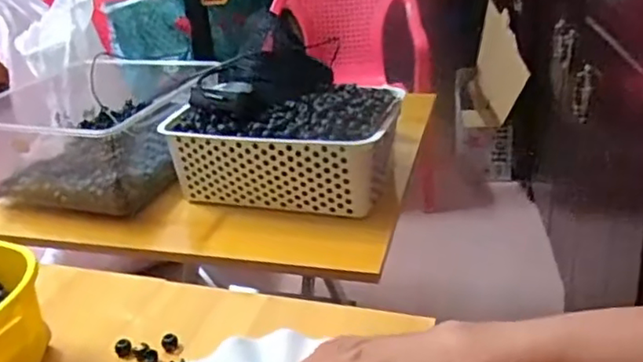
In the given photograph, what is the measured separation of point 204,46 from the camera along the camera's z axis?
6.692 feet

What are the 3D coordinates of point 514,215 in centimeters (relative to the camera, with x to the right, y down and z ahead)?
(52.1, 9.2, 168.7)

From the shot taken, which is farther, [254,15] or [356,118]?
[254,15]

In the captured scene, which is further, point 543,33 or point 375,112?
point 543,33

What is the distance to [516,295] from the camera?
166.6 centimetres

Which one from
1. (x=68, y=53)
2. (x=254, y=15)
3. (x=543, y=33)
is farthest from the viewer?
(x=254, y=15)

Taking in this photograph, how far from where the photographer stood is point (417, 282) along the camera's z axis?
5.502ft

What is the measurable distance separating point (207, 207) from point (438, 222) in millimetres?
989

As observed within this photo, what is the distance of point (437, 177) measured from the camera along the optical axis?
5.982ft

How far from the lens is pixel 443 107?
75.60 inches

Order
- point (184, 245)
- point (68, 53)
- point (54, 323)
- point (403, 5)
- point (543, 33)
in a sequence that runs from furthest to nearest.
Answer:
point (403, 5)
point (543, 33)
point (68, 53)
point (184, 245)
point (54, 323)

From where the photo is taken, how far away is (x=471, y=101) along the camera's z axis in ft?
5.99

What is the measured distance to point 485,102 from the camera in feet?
6.00

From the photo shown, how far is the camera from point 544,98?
172.0cm

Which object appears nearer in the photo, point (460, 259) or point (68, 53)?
point (68, 53)

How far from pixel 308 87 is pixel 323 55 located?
1156 millimetres

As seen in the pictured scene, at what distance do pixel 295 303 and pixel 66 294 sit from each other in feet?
0.77

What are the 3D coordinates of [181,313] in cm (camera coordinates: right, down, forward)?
(-14.6, 13.9, 63.8)

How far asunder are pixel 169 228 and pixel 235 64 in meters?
0.25

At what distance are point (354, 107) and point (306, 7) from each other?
1142mm

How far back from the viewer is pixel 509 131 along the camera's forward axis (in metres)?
1.77

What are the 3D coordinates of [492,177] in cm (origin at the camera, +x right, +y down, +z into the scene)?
(50.6, -1.3, 184.1)

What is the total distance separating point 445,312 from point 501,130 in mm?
538
